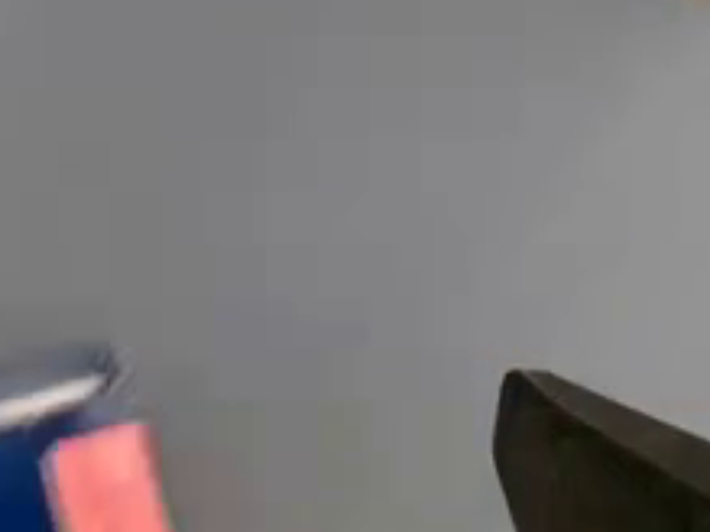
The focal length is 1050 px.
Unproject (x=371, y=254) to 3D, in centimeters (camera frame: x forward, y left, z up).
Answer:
(27.1, -0.3, 0.3)

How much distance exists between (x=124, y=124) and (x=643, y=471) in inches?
7.79

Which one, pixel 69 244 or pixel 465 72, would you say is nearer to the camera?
pixel 69 244

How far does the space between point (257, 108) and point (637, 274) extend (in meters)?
0.103

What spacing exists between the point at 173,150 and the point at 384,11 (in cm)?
6.6

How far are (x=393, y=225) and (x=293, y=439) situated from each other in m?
0.059

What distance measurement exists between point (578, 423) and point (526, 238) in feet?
0.605

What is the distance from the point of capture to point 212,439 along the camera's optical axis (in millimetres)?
258

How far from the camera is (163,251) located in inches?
10.28

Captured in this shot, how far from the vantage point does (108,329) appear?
25.6cm

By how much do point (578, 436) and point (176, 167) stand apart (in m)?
0.183

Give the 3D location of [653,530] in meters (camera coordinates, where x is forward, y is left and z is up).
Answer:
(0.089, -0.022, -0.020)

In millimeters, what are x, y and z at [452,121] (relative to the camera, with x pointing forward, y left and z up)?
(280, -23, 37)

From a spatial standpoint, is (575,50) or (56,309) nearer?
(56,309)

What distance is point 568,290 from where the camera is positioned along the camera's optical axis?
0.919 feet

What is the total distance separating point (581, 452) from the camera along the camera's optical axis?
9.8cm

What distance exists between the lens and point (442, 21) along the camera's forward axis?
28.2 cm

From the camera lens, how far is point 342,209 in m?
0.271

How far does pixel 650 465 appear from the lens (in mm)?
90

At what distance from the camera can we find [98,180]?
0.260 metres
